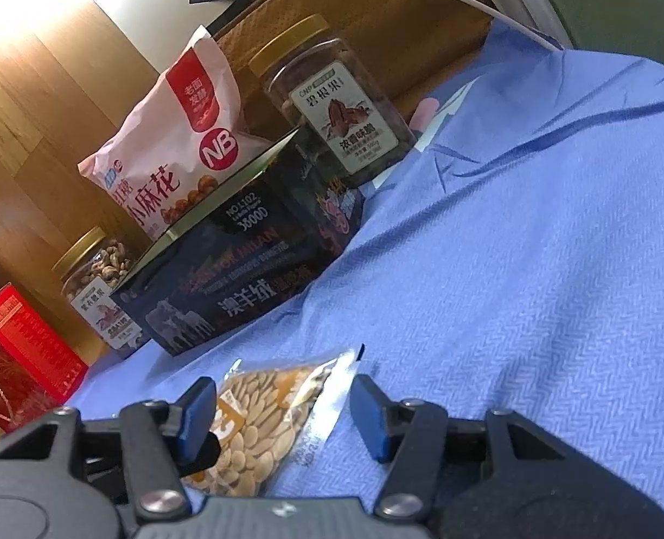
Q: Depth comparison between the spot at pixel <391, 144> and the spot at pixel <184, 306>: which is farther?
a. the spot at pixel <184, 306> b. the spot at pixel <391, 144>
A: b. the spot at pixel <391, 144>
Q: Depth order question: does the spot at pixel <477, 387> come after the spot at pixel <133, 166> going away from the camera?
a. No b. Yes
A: a. No
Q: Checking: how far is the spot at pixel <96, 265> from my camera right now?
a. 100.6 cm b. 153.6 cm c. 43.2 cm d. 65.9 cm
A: c. 43.2 cm
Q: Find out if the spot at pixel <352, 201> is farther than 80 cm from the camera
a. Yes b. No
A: b. No
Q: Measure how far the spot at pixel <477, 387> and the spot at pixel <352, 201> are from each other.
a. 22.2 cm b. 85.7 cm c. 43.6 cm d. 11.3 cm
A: a. 22.2 cm
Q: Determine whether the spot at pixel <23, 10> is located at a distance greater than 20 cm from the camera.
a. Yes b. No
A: a. Yes
